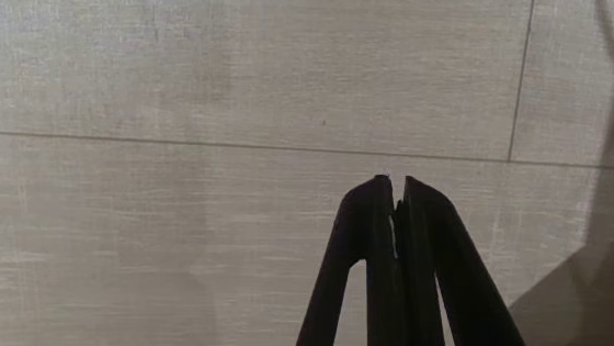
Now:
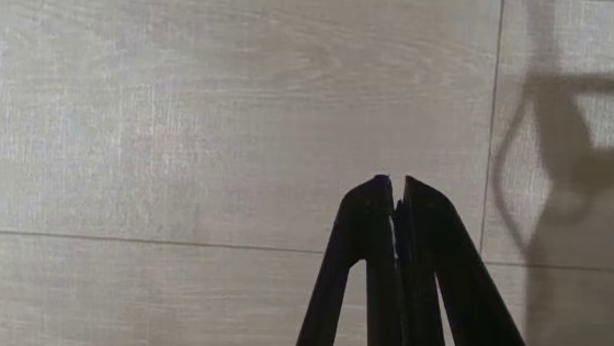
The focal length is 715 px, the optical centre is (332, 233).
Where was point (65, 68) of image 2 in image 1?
out of view
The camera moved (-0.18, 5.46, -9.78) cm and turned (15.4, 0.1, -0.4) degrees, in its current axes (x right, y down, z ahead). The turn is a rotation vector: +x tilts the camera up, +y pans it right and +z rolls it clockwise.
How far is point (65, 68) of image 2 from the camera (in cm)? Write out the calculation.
Same point in image 1: out of view, so can't triangulate
Estimated depth ≈ 52.7 cm
